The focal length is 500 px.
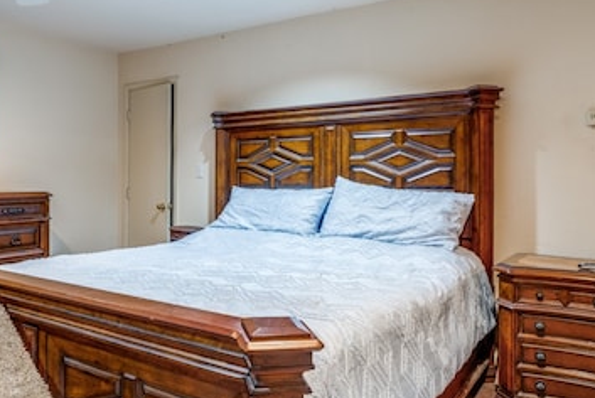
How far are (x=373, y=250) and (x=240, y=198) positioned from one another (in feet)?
4.13

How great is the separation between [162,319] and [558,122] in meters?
2.61

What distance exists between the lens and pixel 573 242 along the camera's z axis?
2.91m

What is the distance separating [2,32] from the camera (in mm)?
3754

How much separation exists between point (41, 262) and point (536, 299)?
2286 mm

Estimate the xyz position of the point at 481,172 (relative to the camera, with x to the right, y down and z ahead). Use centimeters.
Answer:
(105, -16, 301)

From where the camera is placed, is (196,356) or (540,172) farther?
(540,172)

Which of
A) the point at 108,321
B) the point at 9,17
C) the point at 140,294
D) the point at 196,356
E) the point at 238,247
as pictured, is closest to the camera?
the point at 196,356

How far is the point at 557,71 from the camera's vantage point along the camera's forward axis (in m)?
2.92

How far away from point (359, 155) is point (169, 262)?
1.63 m

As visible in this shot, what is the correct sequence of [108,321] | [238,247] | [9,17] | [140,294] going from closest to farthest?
1. [108,321]
2. [140,294]
3. [238,247]
4. [9,17]

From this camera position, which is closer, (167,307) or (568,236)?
(167,307)

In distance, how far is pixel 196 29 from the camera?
4011 mm

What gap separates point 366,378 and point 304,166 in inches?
91.7

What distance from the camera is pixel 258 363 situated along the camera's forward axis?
96 centimetres

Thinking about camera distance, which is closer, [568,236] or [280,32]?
[568,236]

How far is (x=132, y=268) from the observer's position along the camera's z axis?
2.05 metres

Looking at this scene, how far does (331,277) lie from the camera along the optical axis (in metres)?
2.06

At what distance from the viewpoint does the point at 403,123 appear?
3278 mm

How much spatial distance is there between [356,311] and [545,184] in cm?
192

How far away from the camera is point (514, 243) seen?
3075mm

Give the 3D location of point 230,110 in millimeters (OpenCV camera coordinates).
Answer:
(-579, -745, 4108)

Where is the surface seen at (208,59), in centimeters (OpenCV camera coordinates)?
(-79, -121, 423)
